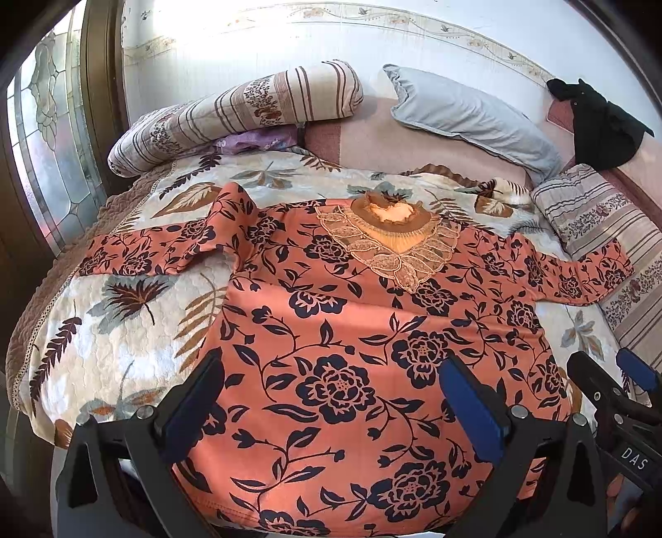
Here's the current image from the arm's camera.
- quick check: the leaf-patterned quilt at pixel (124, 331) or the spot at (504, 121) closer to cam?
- Looking at the leaf-patterned quilt at pixel (124, 331) and the spot at (504, 121), the camera sits closer to the leaf-patterned quilt at pixel (124, 331).
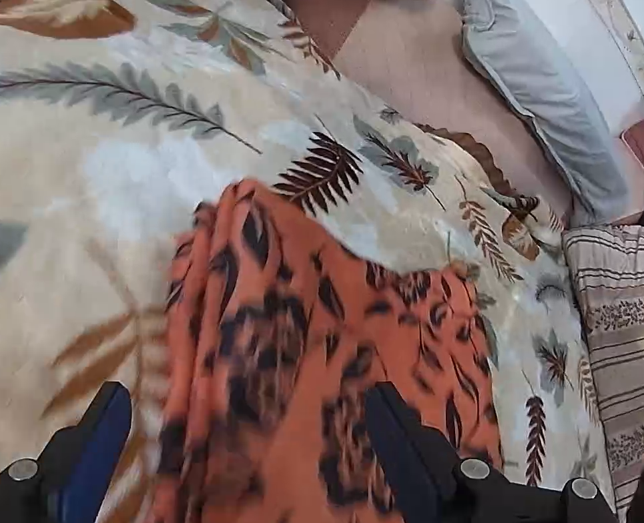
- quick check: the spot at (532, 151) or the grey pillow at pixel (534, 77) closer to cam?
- Looking at the spot at (532, 151) and the grey pillow at pixel (534, 77), the camera sits closer to the grey pillow at pixel (534, 77).
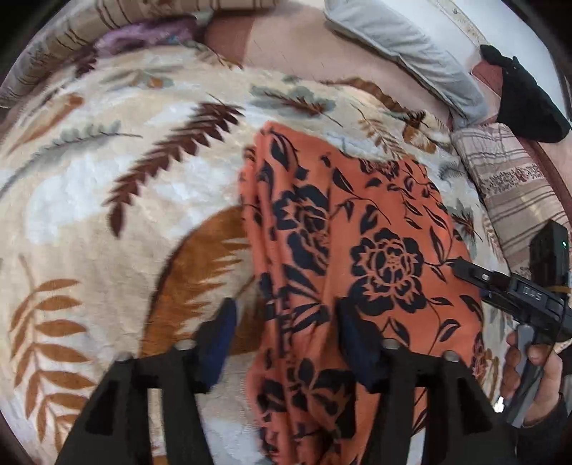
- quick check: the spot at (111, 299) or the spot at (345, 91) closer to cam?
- Looking at the spot at (111, 299) and the spot at (345, 91), the camera sits closer to the spot at (111, 299).
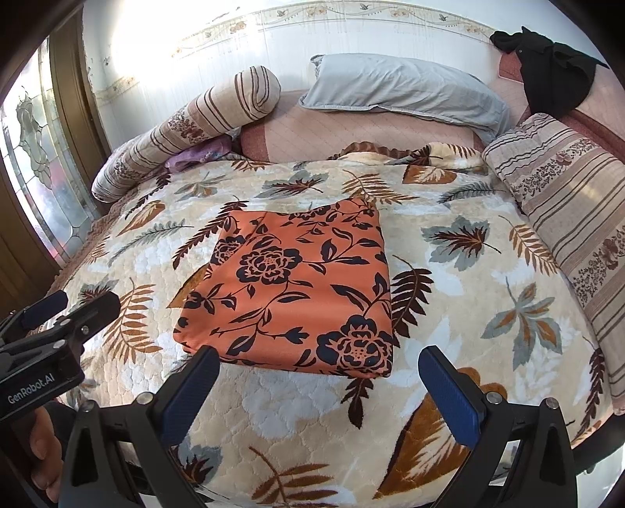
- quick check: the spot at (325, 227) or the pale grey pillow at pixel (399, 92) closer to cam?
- Looking at the spot at (325, 227) and the pale grey pillow at pixel (399, 92), the camera sits closer to the spot at (325, 227).
